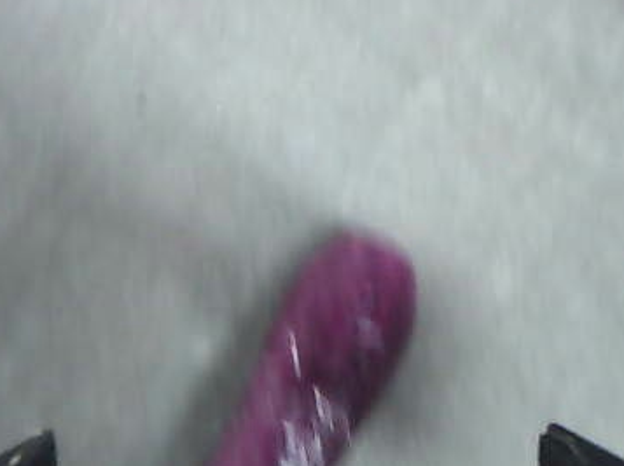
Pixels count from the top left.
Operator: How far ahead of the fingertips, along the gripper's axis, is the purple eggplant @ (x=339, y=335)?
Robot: Close to 0.096 m.
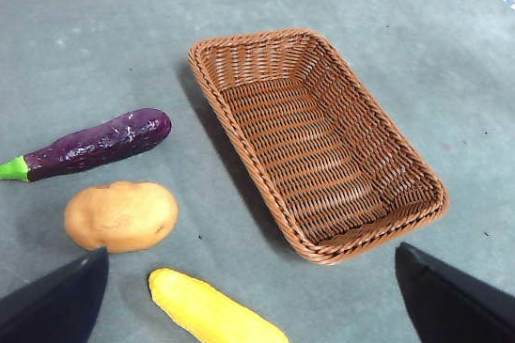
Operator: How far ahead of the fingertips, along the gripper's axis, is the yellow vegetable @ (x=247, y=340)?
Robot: Close to 0.148 m.
